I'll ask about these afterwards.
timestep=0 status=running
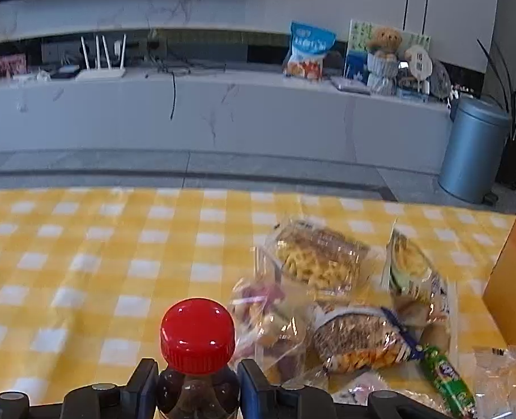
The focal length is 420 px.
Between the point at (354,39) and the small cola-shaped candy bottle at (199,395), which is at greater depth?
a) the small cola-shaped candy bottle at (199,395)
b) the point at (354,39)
b) the point at (354,39)
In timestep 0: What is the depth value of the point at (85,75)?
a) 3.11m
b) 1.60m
b) 1.60m
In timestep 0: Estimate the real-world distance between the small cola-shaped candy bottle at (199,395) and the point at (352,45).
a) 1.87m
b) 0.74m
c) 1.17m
a) 1.87m
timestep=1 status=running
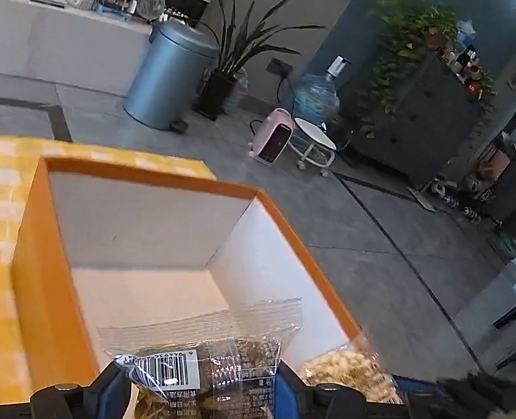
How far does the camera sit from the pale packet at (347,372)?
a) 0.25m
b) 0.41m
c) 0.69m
a) 0.25m
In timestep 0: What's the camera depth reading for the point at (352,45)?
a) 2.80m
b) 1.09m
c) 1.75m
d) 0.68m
c) 1.75m
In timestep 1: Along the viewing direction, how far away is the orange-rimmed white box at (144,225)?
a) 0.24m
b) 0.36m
b) 0.36m
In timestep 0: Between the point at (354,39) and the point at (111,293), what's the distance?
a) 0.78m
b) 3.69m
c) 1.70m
c) 1.70m
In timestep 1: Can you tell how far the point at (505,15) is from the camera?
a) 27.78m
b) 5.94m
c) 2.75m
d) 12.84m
c) 2.75m
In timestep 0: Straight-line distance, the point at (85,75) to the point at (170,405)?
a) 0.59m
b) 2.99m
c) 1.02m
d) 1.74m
d) 1.74m
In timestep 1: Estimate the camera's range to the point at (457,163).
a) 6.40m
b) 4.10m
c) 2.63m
b) 4.10m
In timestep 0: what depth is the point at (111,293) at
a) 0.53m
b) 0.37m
b) 0.37m
